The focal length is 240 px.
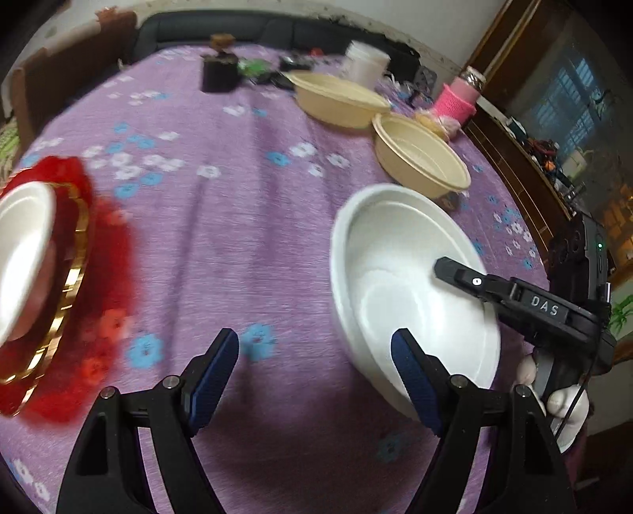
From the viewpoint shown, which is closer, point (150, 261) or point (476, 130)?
point (150, 261)

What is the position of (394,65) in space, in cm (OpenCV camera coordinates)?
(46.7, -119.0, 101.7)

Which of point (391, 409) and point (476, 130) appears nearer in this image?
point (391, 409)

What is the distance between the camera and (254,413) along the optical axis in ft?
0.38

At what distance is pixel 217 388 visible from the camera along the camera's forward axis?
0.08m

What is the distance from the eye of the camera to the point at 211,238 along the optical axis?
0.524 ft

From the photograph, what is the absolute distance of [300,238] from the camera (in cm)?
18.2

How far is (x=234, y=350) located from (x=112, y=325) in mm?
87

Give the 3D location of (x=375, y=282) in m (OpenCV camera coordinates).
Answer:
(0.045, 0.013, 0.179)

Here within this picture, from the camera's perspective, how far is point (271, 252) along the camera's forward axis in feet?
0.55

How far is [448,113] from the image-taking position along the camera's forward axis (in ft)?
1.25

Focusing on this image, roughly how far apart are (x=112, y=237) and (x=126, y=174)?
7.2 centimetres

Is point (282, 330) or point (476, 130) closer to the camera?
point (282, 330)

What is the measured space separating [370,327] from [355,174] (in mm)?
162

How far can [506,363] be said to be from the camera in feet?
0.62

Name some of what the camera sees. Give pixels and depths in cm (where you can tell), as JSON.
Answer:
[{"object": "pink bottle", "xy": [459, 99], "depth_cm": 34.6}, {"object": "red gold-rimmed plate", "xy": [65, 290]}, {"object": "white cup", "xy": [365, 63], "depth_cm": 32.8}, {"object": "table", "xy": [222, 237], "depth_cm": 16.3}, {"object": "dark box", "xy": [220, 71], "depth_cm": 23.6}, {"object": "bowl", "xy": [403, 276], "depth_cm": 18.9}]

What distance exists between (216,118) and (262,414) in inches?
11.55

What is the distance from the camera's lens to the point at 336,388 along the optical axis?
13.6 centimetres
